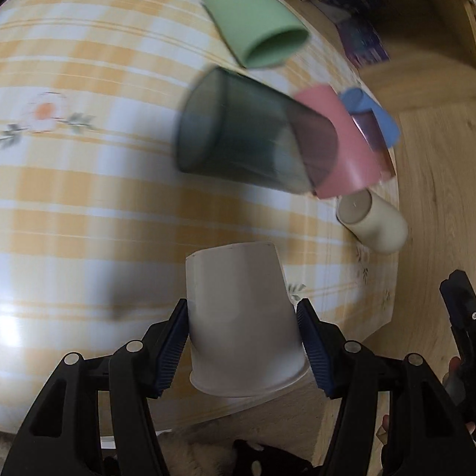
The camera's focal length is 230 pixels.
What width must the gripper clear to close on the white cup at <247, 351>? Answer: 4.8 centimetres
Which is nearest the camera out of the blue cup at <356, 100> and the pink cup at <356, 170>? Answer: the pink cup
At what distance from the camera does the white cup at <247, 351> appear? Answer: 8.4 centimetres
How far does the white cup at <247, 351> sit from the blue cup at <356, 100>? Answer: 33.3 centimetres
